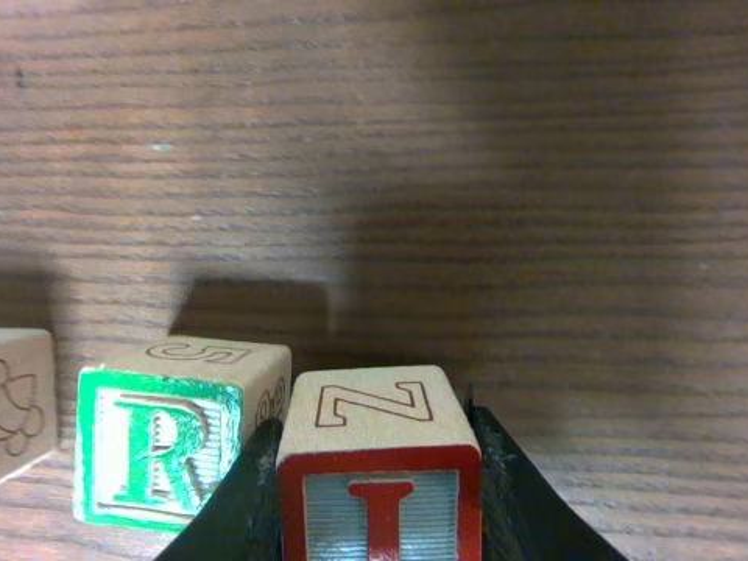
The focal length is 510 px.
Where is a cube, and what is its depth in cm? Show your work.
Pixel: (176, 399)
Edge pixels: (78, 424), (246, 440)
Size in the image = √((246 - 78)² + (440 - 424)²) = 169 px
Physical size ≈ 2.9 cm
Depth = focal length × physical size / size in the image = 510 × 2.9 / 169 = 8.8 cm
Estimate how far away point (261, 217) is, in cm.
11.1
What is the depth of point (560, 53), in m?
0.101
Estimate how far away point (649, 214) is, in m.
0.102
